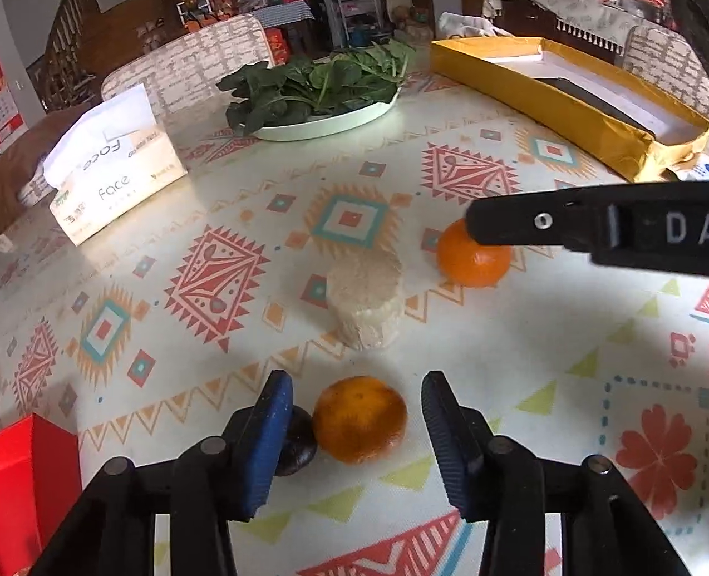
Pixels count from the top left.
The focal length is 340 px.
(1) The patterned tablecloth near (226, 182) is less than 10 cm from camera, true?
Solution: No.
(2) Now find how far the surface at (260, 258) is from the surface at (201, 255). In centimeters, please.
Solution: The surface at (260, 258) lies at a distance from the surface at (201, 255) of about 4.8 cm.
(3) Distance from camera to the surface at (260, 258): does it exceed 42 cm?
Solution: No.
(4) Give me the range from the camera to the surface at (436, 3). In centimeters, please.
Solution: The distance between the lens and the surface at (436, 3) is 217.8 cm.
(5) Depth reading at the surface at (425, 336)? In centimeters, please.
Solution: Looking through the camera, the surface at (425, 336) is about 15.5 cm away.
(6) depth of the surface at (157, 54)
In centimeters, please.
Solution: Along the camera's viewing axis, the surface at (157, 54) is 55.1 cm out.
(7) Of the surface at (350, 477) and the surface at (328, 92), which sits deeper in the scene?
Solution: In this photo, of the surface at (350, 477) and the surface at (328, 92), the more distant one is the surface at (328, 92).
